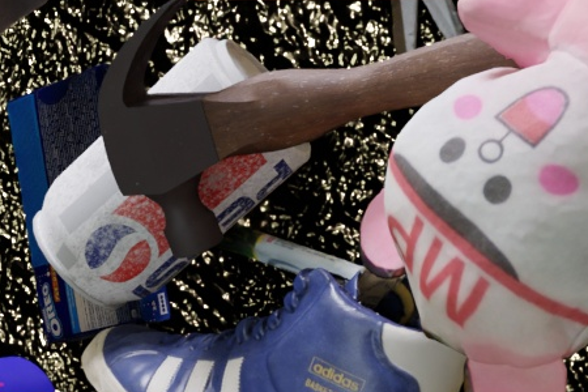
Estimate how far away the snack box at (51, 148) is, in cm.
70.0
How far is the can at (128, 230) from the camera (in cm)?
61.2
